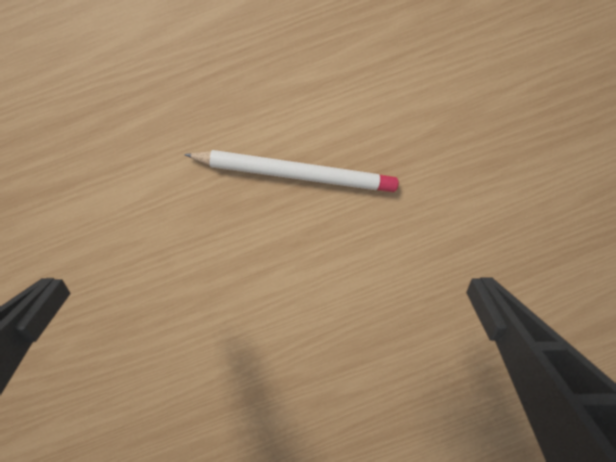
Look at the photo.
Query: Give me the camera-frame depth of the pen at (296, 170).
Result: 15.0 centimetres
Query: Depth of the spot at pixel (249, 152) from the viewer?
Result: 15.3 centimetres
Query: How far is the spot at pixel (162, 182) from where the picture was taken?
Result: 15.3 centimetres
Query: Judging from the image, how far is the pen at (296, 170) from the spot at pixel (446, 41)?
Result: 8.5 centimetres
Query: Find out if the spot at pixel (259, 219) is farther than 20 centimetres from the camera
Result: No
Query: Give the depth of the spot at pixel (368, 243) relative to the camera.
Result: 16.9 centimetres
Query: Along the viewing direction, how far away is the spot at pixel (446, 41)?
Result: 15.0 centimetres
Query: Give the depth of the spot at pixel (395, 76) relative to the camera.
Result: 15.1 centimetres
